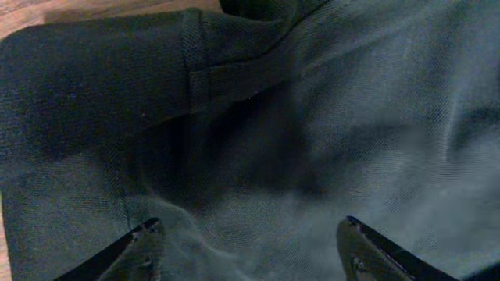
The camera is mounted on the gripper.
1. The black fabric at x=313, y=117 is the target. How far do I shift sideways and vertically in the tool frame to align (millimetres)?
right 28, up 33
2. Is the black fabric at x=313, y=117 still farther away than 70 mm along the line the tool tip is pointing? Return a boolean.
false
